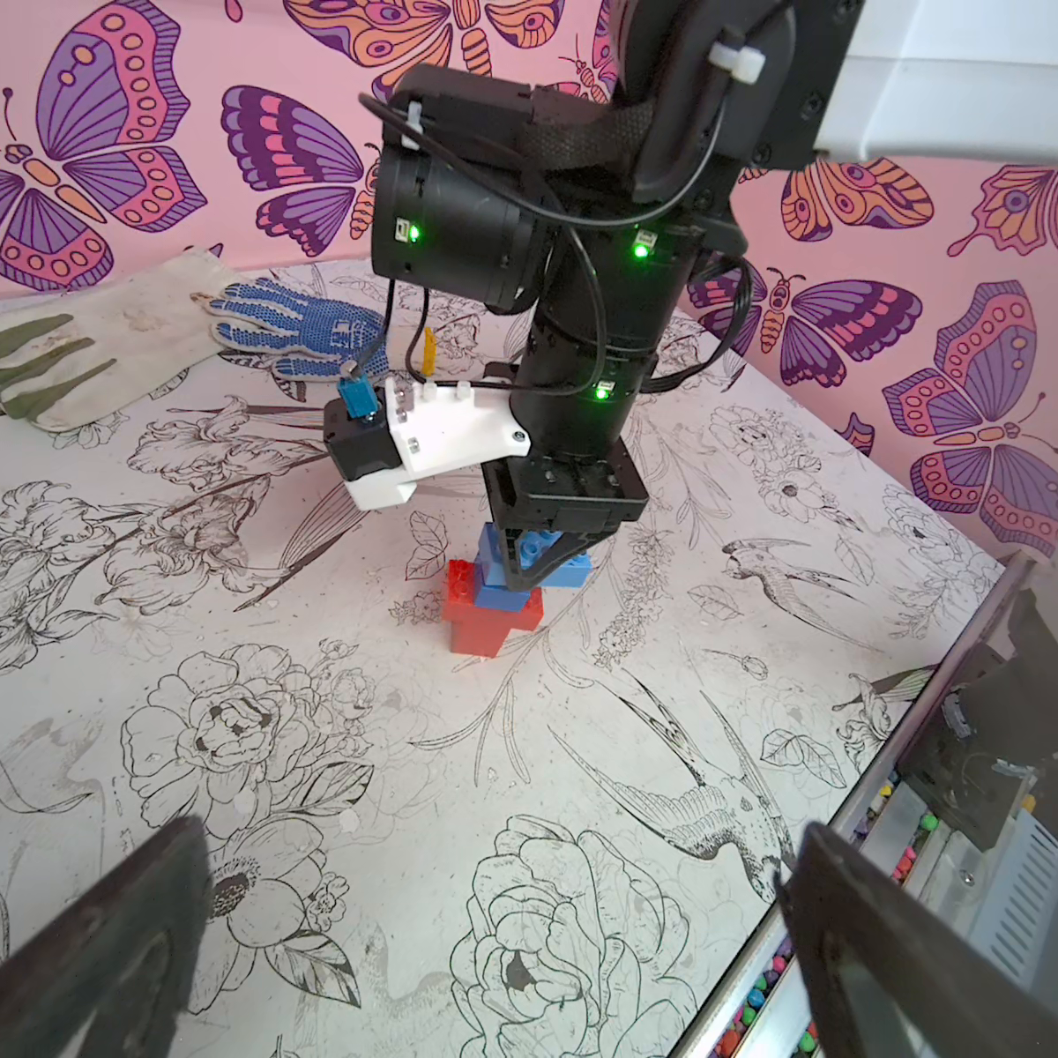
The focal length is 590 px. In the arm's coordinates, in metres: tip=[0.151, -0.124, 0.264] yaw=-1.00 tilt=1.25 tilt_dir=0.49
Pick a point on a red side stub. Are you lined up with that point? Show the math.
Red side stub: at (460, 582)
Spot straight below the gripper: (368, 1037)
Offset right in the image: about 0.021 m
Offset up in the image: about 0.207 m
Image right, in the arm's axes = (cos(yaw), sin(yaw)) = (cos(-1.00), sin(-1.00)) = (0.540, -0.841)
Image up, in the arm's axes = (-sin(yaw), cos(yaw)) = (0.841, 0.540)
Move = offset right * image right + offset up * image up = 0.021 * (0.540, -0.841) + 0.207 * (0.841, 0.540) = (0.185, 0.094) m
New position = tip + move = (0.151, -0.124) + (0.185, 0.094) = (0.336, -0.030) m
Distance to move = sqrt(0.185^2 + 0.094^2) = 0.208 m
Lined up (within 0.02 m)? 0.208 >= 0.02, so no
